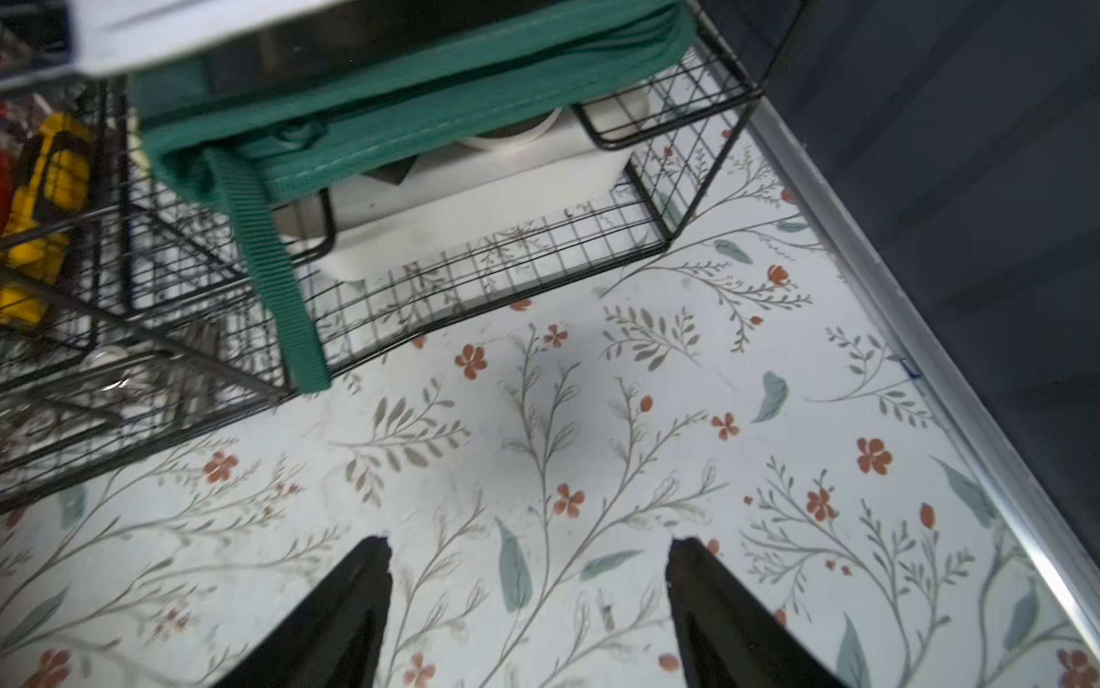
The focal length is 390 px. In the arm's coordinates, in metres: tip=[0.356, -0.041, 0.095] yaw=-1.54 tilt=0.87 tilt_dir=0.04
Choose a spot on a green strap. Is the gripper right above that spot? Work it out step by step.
Green strap: pixel (268, 257)
Spot straight below the gripper: (536, 537)
Error right in the picture ≈ -0.080 m
Error up in the picture ≈ 0.073 m
Picture right, in the arm's axes = (cos(yaw), sin(yaw)) = (cos(-1.54), sin(-1.54)) = (0.031, -1.000)
Picture up, in the arm's axes = (-sin(yaw), cos(yaw)) = (1.000, 0.031)
Move = error right · picture right + error up · picture up = -0.080 · (0.031, -1.000) + 0.073 · (1.000, 0.031) = (0.071, 0.082) m
New position = tip + move = (0.356, -0.041) + (0.071, 0.082) = (0.427, 0.041) m
Length of the move = √(0.071² + 0.082²) = 0.108 m
Lined up (within 0.02 m)? 0.108 ≥ 0.02, so no
